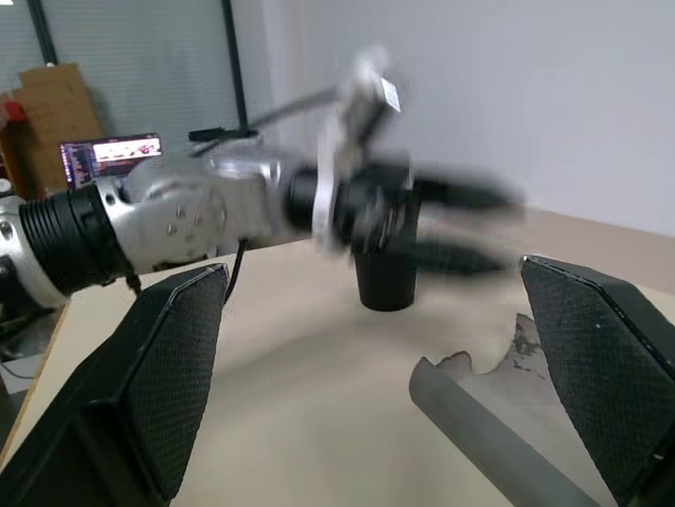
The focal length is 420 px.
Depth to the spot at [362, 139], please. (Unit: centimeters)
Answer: 24.1 cm
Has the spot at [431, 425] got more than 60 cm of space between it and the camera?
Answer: no
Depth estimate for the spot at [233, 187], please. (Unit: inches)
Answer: 9.7 in
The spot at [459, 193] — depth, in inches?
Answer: 10.5 in
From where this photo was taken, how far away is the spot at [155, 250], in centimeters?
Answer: 24.2 cm
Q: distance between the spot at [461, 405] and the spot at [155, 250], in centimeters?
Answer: 20.3 cm
